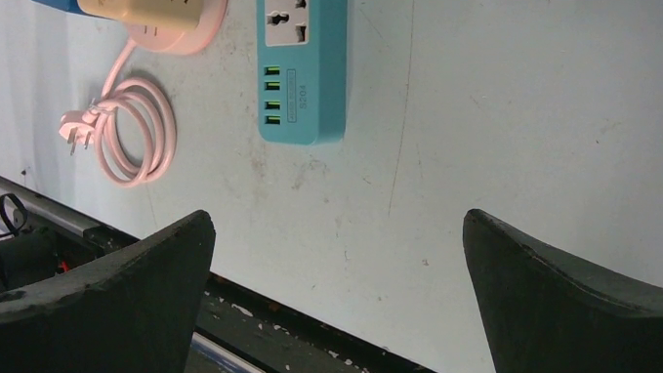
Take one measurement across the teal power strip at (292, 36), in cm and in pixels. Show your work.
Real span ≈ 5.6 cm
Opposite edges: (258, 36), (346, 37)
Span in pixels = sqrt((346 - 258)^2 + (37 - 36)^2) = 88 px
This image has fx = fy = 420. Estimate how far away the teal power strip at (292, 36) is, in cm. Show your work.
Depth = focal length * real span / span in pixels = 420 * 5.6 / 88 = 26.7 cm
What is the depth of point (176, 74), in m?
0.36
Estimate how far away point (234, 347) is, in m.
0.37
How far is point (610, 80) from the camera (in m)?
0.20
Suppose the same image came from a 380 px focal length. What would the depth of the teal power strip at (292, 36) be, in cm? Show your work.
Depth = focal length * real span / span in pixels = 380 * 5.6 / 88 = 24.2 cm
